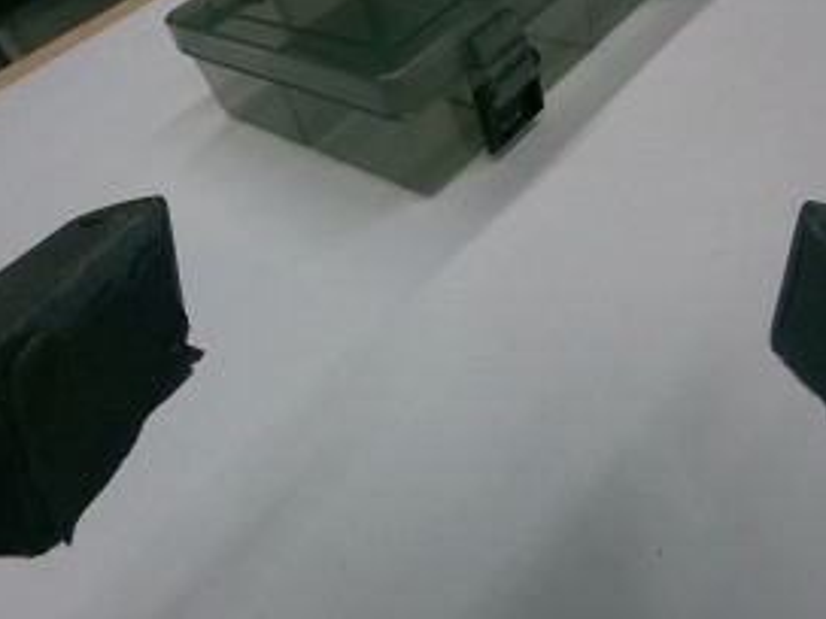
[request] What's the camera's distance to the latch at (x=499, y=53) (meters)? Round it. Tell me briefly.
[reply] The depth of the latch at (x=499, y=53) is 0.20 m.
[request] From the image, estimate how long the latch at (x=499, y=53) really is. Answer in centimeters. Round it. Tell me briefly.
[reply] In real life, the latch at (x=499, y=53) is about 4 cm long.
